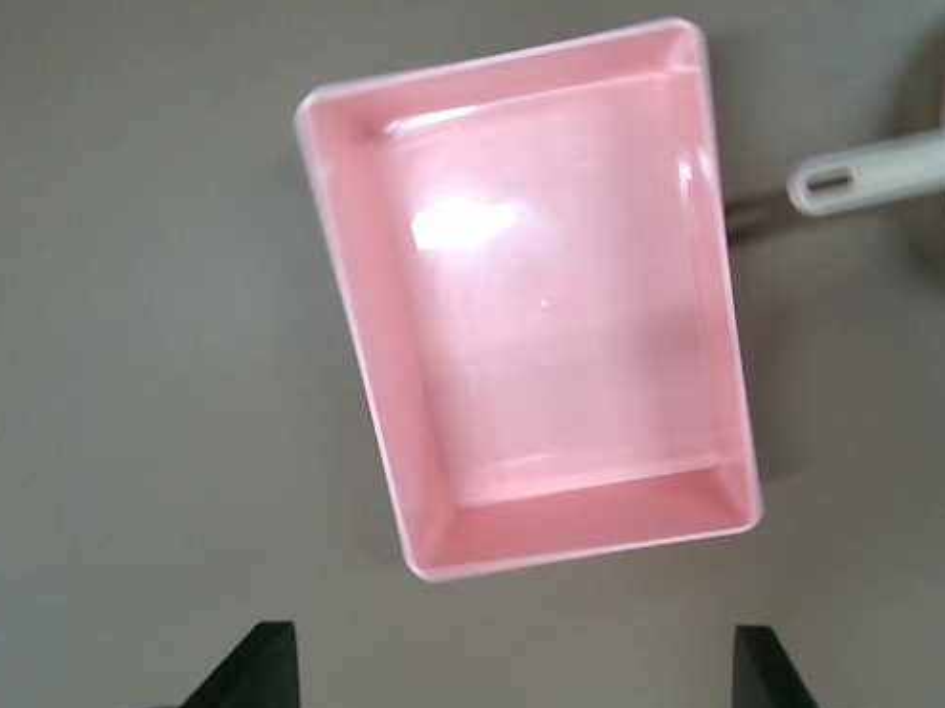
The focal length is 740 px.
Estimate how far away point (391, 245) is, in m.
0.549
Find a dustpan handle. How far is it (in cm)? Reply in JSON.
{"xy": [873, 175], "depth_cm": 47.0}
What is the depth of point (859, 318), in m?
0.560
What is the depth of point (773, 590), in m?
0.613
